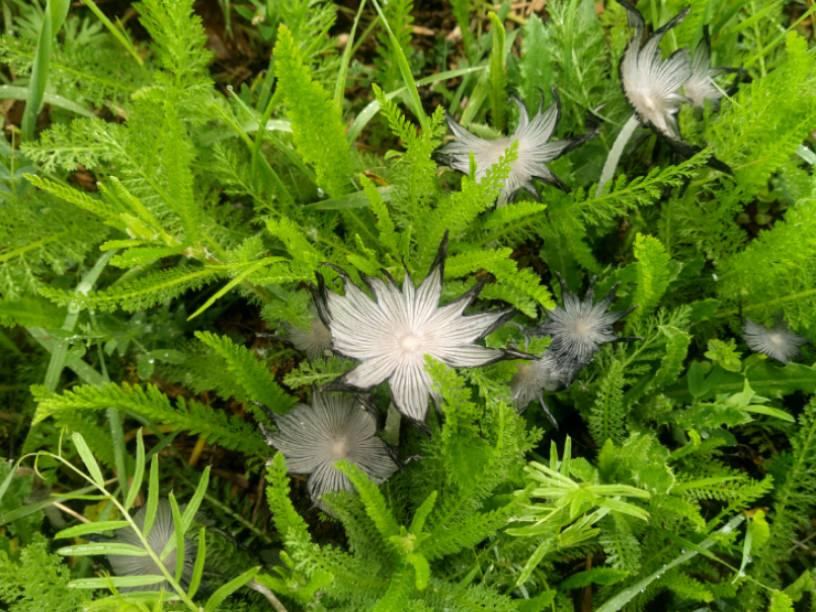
The thin stalk at pixel [616, 154] appears at a camera distance of 7.0 in.
Comparing the grass blade at pixel [498, 74] with the white star-shaped mushroom at pixel [407, 335], the nearer to the camera is the white star-shaped mushroom.
Measured across, the thin stalk at pixel [616, 154] comes to 0.1 in.
The real width of the white star-shaped mushroom at pixel [407, 335] is roughly 1.5 in.
